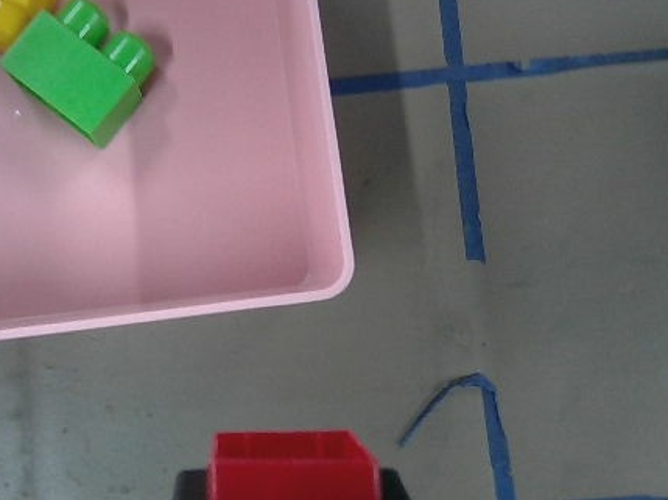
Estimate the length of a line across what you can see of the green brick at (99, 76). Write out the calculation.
Physical size ≈ 6.9 cm
Edges: (31, 21), (136, 106)
Size in the image = √((136 - 31)² + (106 - 21)²) = 135 px
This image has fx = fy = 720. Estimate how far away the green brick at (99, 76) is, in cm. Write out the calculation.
Depth = focal length · physical size / size in the image = 720 · 6.9 / 135 = 36.8 cm
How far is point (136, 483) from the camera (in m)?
0.39
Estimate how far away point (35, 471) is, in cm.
39.4
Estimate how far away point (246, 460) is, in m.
0.14
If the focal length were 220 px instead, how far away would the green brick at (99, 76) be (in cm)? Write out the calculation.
Depth = focal length · physical size / size in the image = 220 · 6.9 / 135 = 11.2 cm
